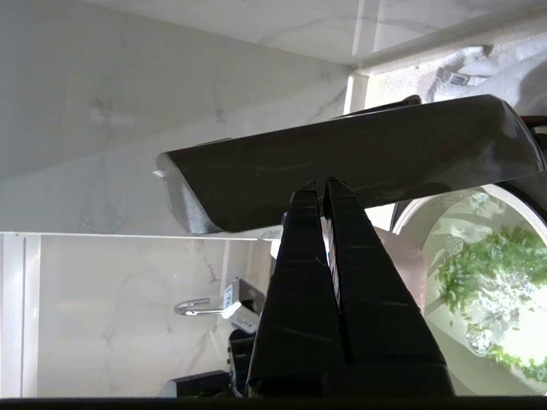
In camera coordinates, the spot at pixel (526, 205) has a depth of 0.28m.
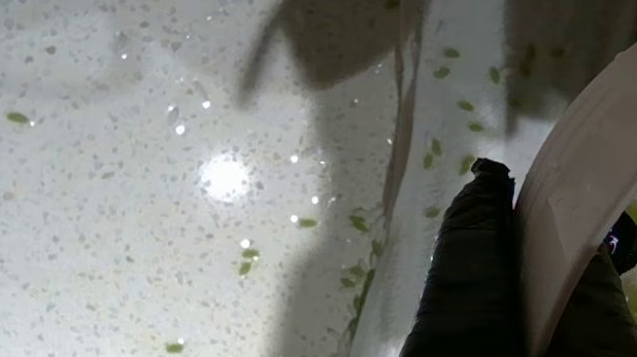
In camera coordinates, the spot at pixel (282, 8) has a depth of 0.34m.
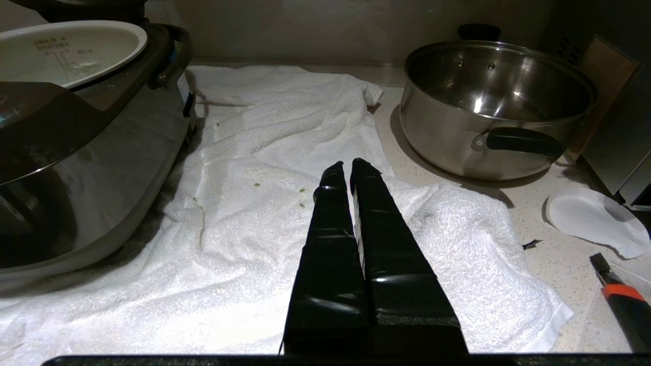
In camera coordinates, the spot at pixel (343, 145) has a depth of 0.52m.
